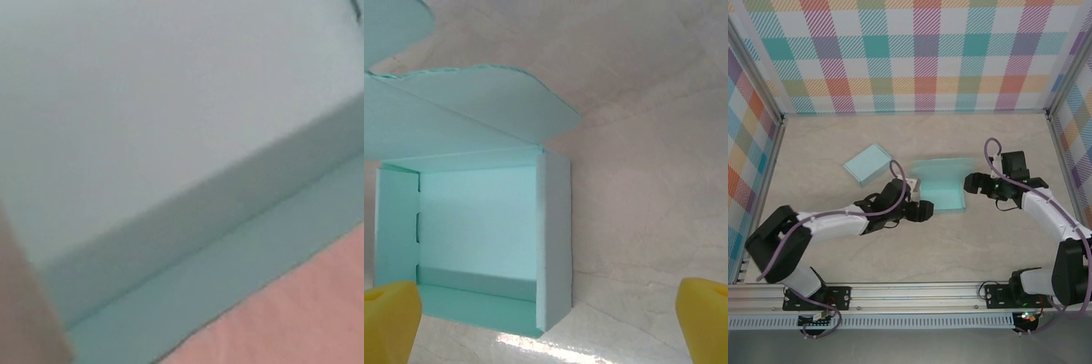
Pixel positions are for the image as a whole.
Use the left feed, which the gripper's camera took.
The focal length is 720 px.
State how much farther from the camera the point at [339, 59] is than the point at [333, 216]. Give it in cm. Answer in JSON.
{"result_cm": 4.4}

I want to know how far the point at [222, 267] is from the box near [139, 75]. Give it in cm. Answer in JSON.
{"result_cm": 5.5}

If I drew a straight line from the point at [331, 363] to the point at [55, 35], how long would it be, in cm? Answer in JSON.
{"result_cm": 11.3}

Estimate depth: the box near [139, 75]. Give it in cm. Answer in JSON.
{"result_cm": 18.7}

